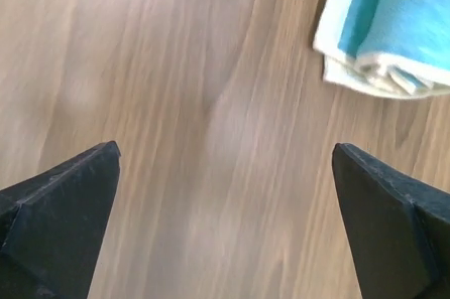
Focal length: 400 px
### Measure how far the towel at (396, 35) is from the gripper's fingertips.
Close to 11.6 centimeters.

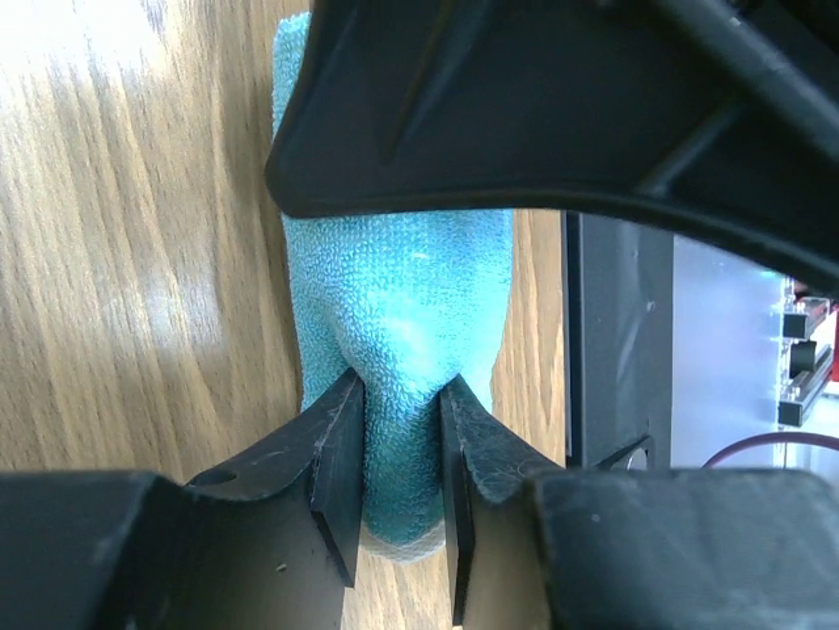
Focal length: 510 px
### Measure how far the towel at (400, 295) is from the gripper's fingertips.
Close to 4.3 centimeters.

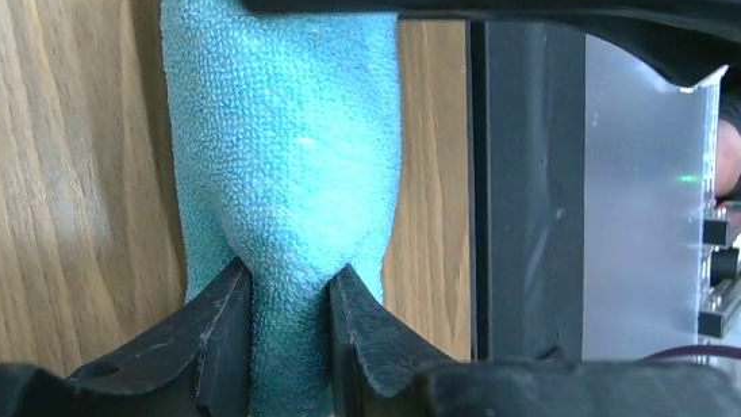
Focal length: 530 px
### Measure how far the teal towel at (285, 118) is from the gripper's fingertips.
Close to 5.3 centimeters.

